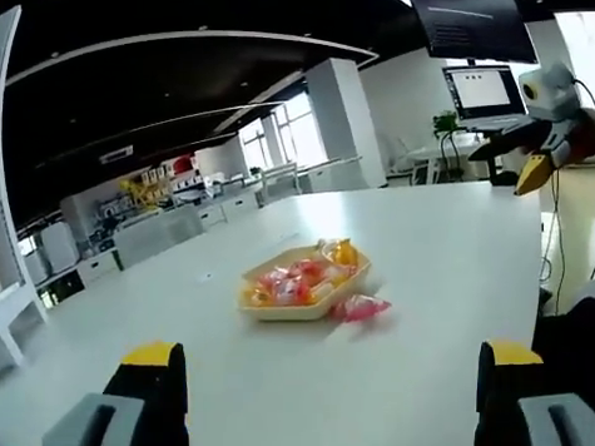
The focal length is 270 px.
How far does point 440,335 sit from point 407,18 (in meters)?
4.454

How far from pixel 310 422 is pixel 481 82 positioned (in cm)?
111.4

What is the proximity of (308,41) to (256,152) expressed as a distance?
2.774m

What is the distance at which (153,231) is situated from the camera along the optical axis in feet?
3.505

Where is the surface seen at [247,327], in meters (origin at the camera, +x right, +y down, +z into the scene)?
(-0.072, 0.142, 0.339)

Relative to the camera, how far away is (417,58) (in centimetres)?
374.5

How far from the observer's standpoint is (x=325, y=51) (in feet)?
12.364

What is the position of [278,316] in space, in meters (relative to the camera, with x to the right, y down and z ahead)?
(-0.025, 0.116, 0.317)

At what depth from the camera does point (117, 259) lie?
71.77 inches

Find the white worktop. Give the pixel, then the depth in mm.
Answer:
(424, 237), 442 mm

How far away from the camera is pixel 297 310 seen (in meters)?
0.297

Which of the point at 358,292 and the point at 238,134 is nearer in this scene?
the point at 358,292

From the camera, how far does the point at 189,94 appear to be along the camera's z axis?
396.4 centimetres

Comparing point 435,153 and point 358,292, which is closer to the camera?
point 358,292

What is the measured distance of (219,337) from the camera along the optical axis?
33.2 cm

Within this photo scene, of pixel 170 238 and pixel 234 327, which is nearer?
pixel 234 327

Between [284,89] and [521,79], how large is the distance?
549.5 centimetres

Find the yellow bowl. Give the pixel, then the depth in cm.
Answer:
[258,302], 34.4 cm

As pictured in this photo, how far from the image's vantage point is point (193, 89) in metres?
3.838
